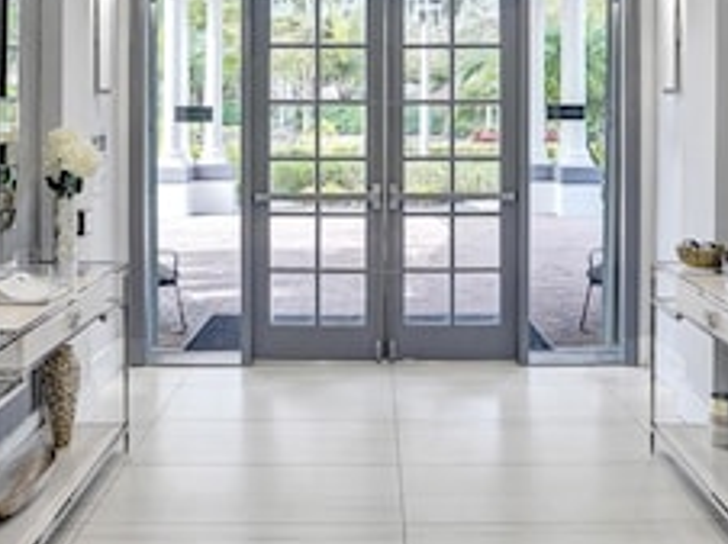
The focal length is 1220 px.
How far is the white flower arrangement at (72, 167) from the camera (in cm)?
478.5
